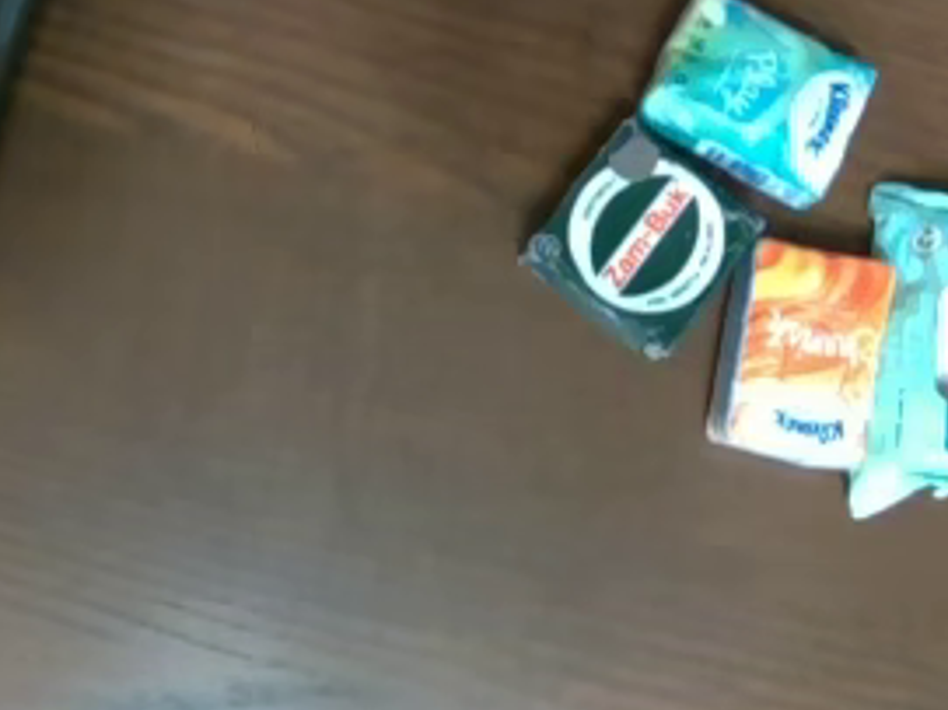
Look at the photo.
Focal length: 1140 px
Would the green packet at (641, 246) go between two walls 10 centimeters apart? Yes
